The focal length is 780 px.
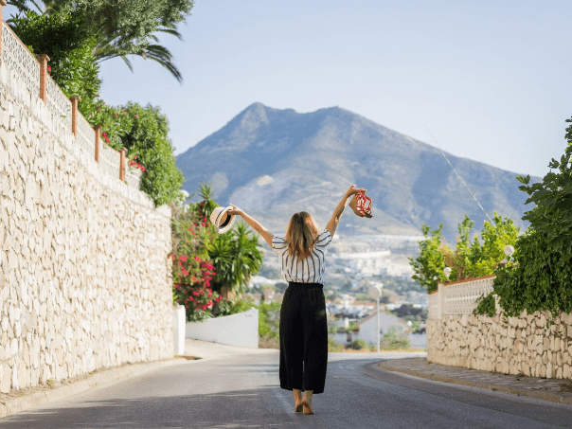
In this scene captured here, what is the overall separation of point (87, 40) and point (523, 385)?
51.1 feet

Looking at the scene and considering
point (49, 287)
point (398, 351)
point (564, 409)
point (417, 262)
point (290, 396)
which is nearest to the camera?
point (564, 409)

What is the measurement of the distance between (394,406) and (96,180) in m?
10.4

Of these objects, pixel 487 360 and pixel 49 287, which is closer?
pixel 49 287

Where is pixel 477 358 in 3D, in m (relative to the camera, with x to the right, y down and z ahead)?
(4.53, 3.40, 18.42)

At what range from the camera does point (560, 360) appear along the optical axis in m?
13.1

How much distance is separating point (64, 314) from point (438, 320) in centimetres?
1329

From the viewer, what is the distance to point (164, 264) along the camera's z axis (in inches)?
1021

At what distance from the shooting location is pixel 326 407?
28.7 ft

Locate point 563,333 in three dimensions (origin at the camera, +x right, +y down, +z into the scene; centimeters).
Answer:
(466, 200, 1304)

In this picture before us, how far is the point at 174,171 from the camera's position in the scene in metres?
25.3

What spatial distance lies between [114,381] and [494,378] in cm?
725

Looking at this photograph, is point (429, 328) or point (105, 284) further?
point (429, 328)

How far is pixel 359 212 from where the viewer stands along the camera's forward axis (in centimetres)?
756

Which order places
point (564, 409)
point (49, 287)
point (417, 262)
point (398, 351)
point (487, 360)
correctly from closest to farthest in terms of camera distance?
point (564, 409) → point (49, 287) → point (487, 360) → point (417, 262) → point (398, 351)

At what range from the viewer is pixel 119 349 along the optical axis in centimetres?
1894

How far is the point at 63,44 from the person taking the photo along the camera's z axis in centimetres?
2164

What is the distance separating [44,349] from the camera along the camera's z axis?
12.3m

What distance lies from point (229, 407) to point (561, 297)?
666 centimetres

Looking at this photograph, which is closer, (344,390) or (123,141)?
(344,390)

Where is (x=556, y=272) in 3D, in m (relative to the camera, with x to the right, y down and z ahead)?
(4.42, 0.94, 12.73)

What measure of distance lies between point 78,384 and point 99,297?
4.27 m

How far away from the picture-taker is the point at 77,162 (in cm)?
1529
